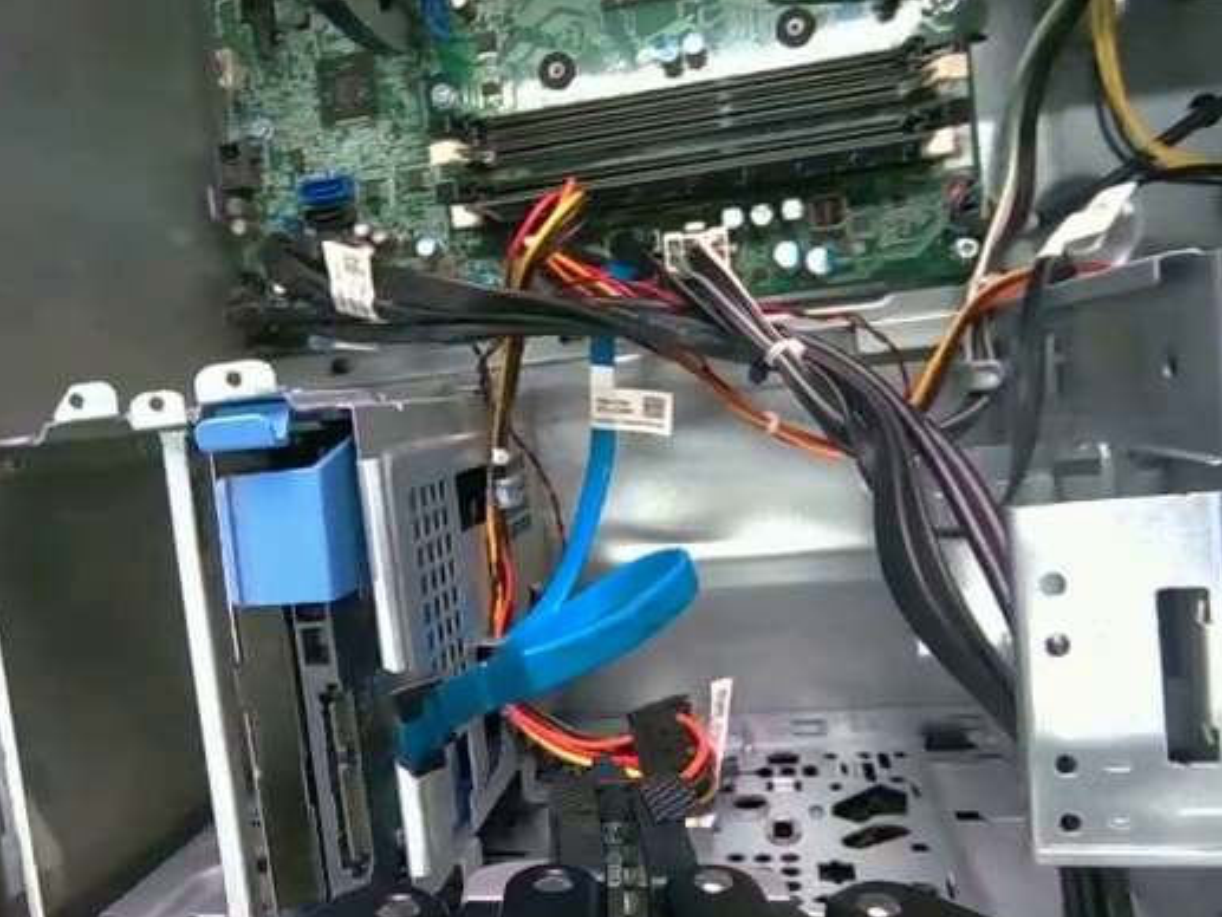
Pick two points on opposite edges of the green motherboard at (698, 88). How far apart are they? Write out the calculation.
Real size ~ 24.1 cm
Endpoints: (223, 88), (970, 88)
Apparent size = 970 - 223 = 747 px
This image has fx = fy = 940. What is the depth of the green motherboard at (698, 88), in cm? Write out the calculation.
Distance = focal length * real size / apparent size = 940 * 24.1 / 747 = 30.3 cm
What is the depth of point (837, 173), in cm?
28.2
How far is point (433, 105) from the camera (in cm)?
30.8
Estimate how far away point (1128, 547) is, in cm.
14.6
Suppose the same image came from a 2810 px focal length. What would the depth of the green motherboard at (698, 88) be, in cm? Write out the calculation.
Distance = focal length * real size / apparent size = 2810 * 24.1 / 747 = 90.7 cm
